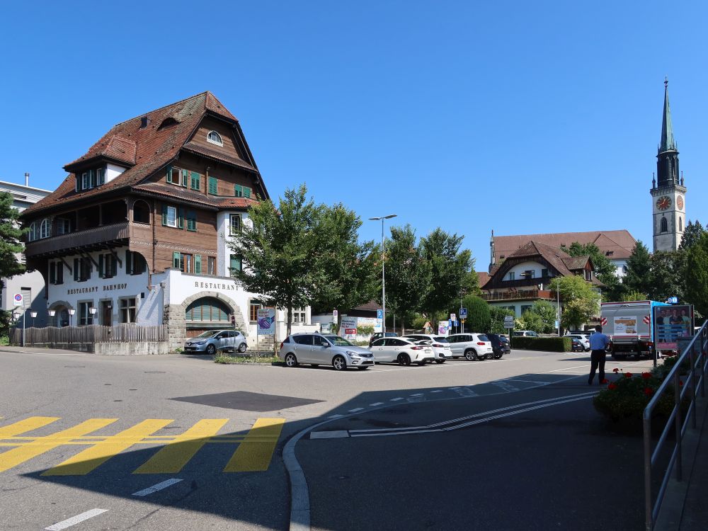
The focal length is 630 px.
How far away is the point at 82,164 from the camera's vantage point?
44.9m

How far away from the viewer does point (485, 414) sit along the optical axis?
1233cm

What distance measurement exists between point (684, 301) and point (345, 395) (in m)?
75.1

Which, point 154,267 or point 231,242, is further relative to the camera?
point 154,267

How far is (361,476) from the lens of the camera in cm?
727

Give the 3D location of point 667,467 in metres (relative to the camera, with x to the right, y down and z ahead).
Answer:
(2.82, 1.81, 5.65)

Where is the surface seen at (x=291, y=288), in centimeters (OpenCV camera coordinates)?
(-326, 120, 3278)

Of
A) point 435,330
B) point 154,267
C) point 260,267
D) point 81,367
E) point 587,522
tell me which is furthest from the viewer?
point 435,330

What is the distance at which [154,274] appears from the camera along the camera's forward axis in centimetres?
4072

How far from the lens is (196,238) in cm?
4409

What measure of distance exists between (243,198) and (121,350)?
14.6 m

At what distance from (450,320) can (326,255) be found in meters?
20.8

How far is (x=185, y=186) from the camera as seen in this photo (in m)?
44.2

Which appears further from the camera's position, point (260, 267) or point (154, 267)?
point (154, 267)

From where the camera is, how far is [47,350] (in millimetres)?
37750

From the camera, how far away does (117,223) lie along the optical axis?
41125 millimetres

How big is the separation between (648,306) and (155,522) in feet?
104

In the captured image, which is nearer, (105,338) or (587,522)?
(587,522)

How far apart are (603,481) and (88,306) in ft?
145

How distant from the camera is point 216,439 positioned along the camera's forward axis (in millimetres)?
9953

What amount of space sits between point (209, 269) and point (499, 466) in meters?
39.5

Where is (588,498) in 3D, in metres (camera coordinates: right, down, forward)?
(2.30, 2.28, 6.16)

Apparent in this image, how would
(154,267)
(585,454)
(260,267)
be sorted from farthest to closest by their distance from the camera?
1. (154,267)
2. (260,267)
3. (585,454)
